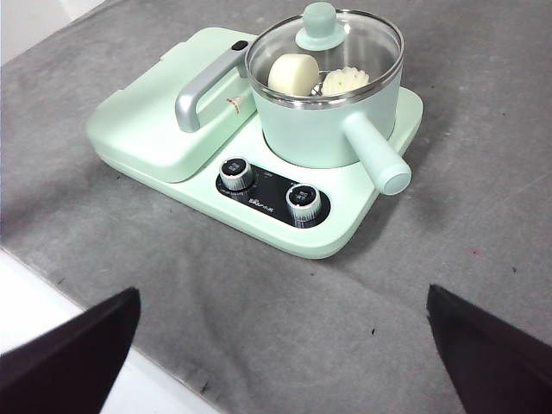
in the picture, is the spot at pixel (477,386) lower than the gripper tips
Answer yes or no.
Yes
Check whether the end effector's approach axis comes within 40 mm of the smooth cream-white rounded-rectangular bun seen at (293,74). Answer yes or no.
No
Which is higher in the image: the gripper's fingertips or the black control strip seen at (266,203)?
The black control strip seen at (266,203)
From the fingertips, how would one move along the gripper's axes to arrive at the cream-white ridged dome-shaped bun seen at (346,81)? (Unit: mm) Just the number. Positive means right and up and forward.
64, 47, 311
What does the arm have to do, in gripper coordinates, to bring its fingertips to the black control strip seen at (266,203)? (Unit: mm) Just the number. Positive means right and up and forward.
-17, -69, 264
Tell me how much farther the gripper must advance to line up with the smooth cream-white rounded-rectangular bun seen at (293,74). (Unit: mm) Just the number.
329
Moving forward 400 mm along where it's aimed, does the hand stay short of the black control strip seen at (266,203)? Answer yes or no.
No
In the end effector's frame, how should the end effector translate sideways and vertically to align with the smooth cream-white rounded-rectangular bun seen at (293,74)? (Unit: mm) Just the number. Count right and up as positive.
11, 53
